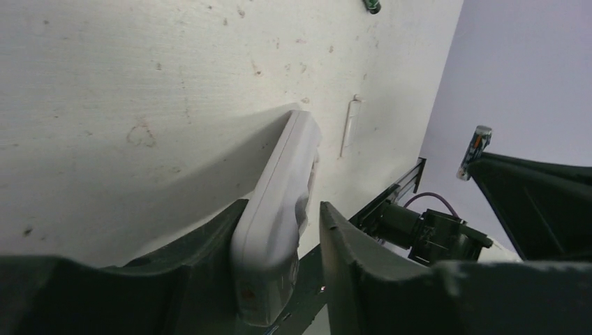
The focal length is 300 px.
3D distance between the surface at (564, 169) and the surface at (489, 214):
55.3 centimetres
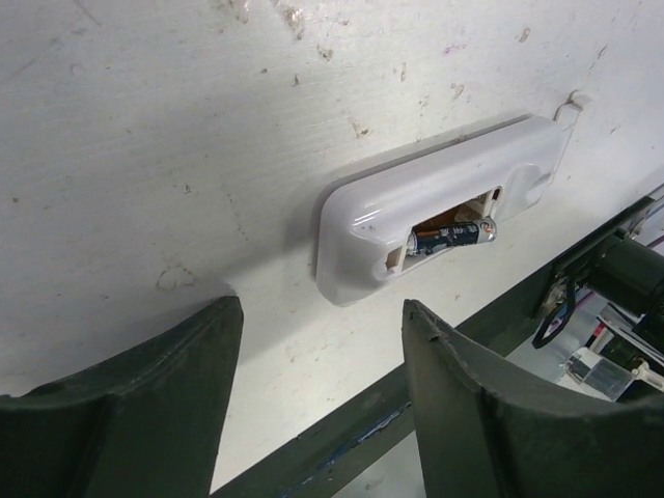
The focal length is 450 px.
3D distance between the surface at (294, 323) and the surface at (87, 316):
8.1 centimetres
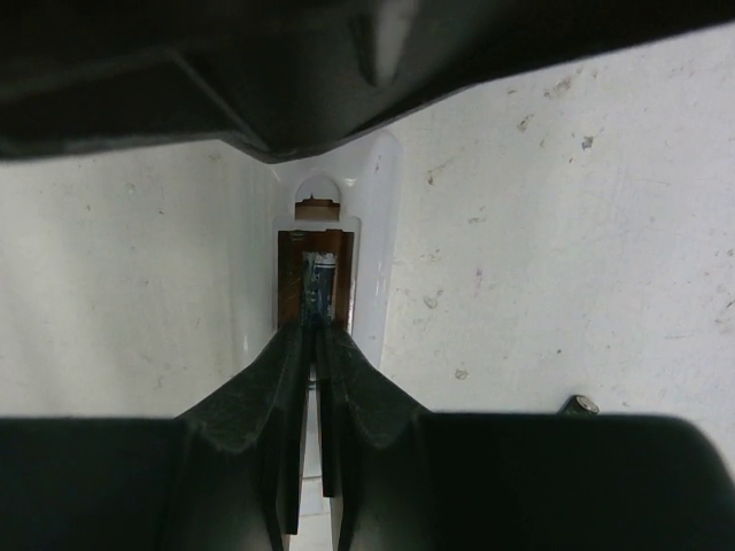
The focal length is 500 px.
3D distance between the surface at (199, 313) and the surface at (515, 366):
12.2 centimetres
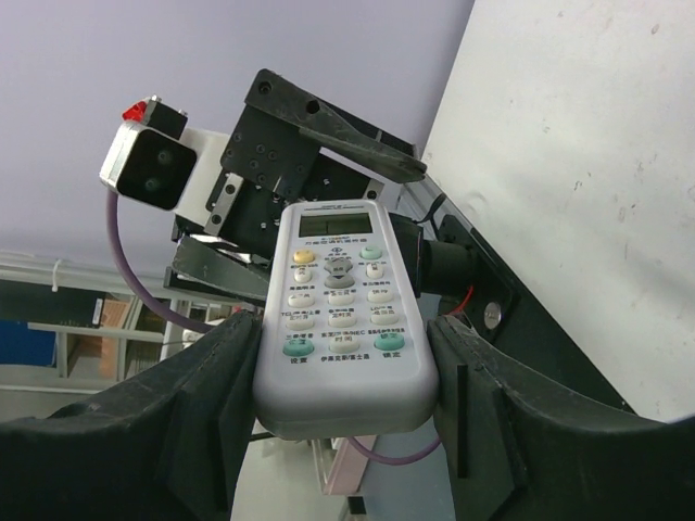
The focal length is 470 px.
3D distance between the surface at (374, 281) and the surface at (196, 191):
17.8 centimetres
